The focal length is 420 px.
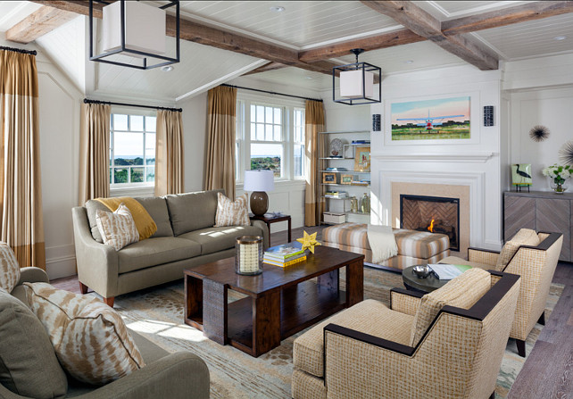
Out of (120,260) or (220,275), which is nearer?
(220,275)

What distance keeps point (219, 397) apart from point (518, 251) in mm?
2056

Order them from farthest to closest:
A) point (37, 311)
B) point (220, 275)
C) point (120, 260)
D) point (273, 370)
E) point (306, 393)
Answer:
point (120, 260) > point (220, 275) > point (273, 370) > point (306, 393) > point (37, 311)

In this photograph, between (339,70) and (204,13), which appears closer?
(204,13)

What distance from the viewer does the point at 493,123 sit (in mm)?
5273

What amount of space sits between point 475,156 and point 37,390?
5.33 meters

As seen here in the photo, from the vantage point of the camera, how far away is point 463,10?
11.0ft

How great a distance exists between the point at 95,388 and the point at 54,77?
394cm

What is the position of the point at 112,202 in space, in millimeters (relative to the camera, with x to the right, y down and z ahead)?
(-1744, 27, 4160)

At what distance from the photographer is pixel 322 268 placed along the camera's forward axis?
3205mm

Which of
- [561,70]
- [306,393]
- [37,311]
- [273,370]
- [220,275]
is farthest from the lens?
[561,70]

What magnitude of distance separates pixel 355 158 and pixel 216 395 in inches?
220

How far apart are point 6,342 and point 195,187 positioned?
469cm

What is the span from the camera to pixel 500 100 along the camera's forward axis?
206 inches

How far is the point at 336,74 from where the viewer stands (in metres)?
5.69

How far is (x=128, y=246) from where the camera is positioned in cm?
382

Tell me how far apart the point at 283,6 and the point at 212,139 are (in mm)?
2834

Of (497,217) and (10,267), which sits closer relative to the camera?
(10,267)

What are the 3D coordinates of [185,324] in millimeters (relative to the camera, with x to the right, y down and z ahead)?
(-788, 972, 3238)

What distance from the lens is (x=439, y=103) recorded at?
18.8 feet

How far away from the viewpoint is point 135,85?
15.5ft

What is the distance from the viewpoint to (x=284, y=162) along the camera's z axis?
24.2 ft

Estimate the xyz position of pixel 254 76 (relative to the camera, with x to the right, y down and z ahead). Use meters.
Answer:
(-0.48, -1.87, 6.31)
